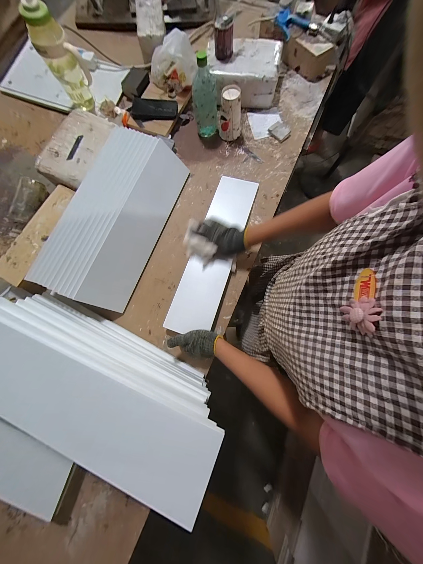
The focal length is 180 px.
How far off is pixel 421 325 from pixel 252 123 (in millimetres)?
845

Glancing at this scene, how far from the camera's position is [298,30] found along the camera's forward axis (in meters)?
0.67

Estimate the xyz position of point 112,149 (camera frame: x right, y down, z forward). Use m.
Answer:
(-0.331, -0.444, 0.597)

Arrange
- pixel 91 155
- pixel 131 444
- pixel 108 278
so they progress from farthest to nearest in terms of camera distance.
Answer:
pixel 91 155
pixel 108 278
pixel 131 444

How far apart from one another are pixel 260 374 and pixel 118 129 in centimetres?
85.6

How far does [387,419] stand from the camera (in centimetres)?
15.1

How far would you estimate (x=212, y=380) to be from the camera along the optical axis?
124.4 centimetres

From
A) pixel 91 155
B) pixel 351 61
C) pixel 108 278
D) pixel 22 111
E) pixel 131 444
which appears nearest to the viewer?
pixel 131 444

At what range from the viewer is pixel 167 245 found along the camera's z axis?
60.5 cm

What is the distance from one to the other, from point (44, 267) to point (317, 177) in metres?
1.66

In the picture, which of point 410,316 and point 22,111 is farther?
point 22,111

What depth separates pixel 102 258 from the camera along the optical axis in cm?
51.5

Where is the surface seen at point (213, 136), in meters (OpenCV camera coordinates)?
(0.009, -0.571, 0.702)

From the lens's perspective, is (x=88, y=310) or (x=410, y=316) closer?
(x=410, y=316)

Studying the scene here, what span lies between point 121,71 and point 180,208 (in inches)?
27.60

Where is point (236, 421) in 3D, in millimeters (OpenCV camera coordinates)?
(167, 916, 1174)

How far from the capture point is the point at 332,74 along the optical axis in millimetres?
709

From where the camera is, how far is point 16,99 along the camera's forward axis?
2.400ft

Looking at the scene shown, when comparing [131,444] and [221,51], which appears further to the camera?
[221,51]

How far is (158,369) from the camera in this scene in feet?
1.40

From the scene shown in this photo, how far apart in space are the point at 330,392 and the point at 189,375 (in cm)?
35.6

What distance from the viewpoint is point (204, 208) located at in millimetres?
631

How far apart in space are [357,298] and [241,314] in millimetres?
1157
